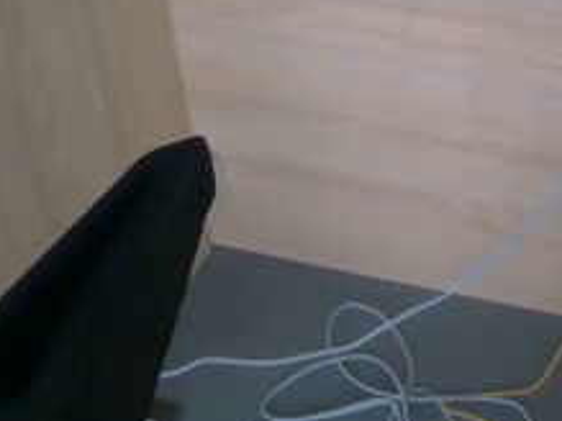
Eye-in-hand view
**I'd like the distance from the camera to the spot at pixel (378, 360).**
1.26 meters

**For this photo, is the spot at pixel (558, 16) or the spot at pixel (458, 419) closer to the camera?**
the spot at pixel (558, 16)

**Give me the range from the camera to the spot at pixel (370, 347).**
1.27 meters

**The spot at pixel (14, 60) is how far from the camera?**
0.90 meters

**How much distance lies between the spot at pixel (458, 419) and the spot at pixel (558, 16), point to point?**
0.58 meters

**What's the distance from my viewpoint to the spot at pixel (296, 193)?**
1.29 meters

